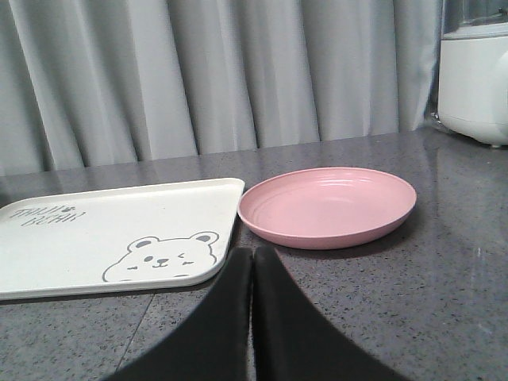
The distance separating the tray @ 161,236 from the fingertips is 36.1 cm.
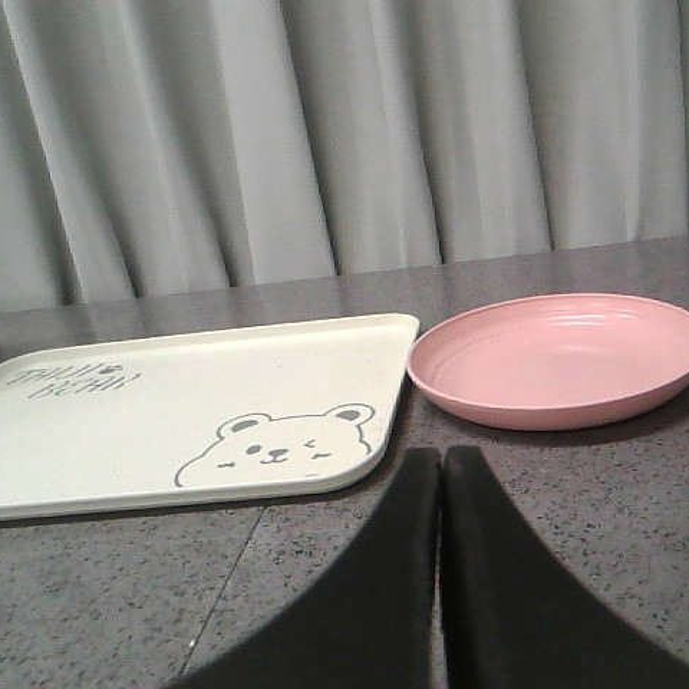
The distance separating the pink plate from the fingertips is 38.4 cm.
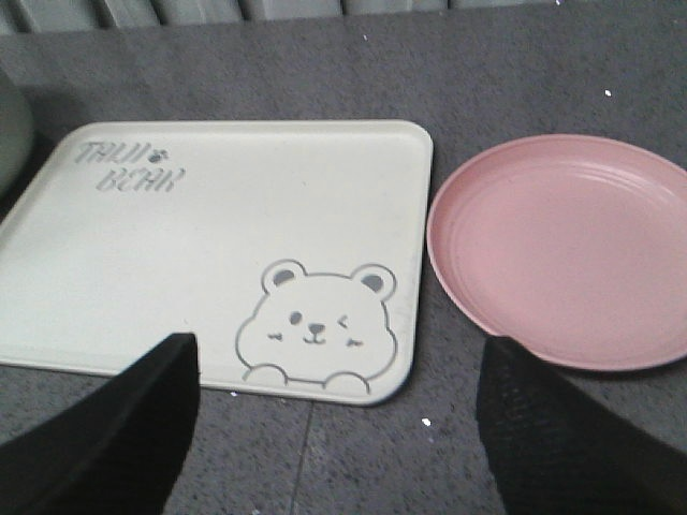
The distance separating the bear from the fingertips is 25.8 cm.
